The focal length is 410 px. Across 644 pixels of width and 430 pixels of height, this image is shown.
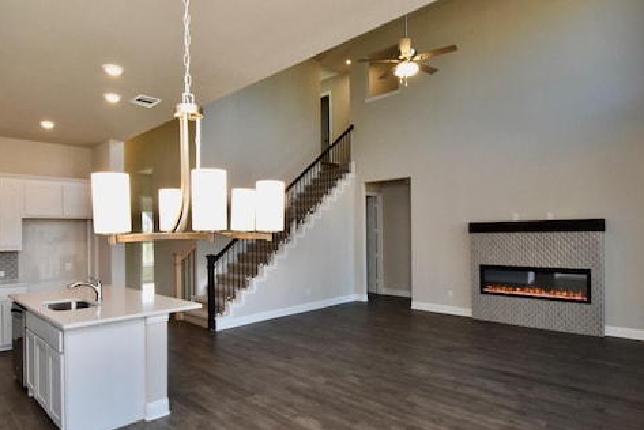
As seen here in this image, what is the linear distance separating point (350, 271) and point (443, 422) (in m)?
5.42

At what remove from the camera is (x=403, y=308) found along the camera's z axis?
312 inches

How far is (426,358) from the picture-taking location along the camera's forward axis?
16.0 feet

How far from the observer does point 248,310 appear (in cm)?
663

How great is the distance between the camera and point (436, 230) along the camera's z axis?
7.68m

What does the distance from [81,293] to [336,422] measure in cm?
296

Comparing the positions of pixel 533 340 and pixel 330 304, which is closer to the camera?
pixel 533 340

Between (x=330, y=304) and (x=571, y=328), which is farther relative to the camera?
(x=330, y=304)

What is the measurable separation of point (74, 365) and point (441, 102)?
688 cm

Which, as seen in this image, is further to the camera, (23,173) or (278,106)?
(278,106)

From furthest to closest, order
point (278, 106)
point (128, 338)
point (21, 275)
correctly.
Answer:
1. point (278, 106)
2. point (21, 275)
3. point (128, 338)

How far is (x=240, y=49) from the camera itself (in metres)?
3.38

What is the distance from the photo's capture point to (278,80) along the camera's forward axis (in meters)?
8.92

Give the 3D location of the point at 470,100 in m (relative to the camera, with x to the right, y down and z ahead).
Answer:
(2.48, -1.94, 7.30)

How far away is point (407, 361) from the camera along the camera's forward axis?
4.78 meters

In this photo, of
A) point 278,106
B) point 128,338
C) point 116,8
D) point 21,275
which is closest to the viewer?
point 116,8

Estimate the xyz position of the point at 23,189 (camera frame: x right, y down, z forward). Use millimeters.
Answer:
(-4168, -350, 5476)

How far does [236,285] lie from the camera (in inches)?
274

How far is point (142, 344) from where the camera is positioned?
326 centimetres

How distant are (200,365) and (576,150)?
5923 millimetres

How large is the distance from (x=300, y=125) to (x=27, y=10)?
702 cm

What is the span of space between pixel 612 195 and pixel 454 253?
2380 mm

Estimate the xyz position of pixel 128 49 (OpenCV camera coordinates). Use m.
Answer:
(-1.57, -1.33, 3.26)
